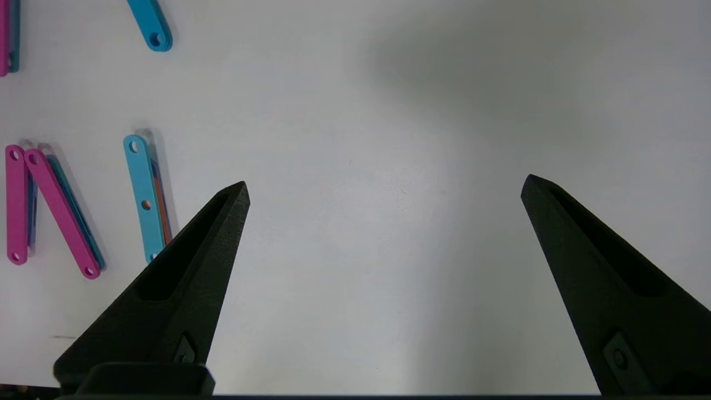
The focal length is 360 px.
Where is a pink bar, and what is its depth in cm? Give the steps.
Pixel: (45, 179)
Endpoints: (30, 150), (94, 278)
Size in pixels = √((94 - 30)² + (278 - 150)²) = 143 px
Real size ≈ 12.9 cm
Distance from the camera = focal length · real size / size in pixels = 360 · 12.9 / 143 = 32.5 cm
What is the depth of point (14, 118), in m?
0.323
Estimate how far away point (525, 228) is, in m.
0.259
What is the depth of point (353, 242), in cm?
28.9
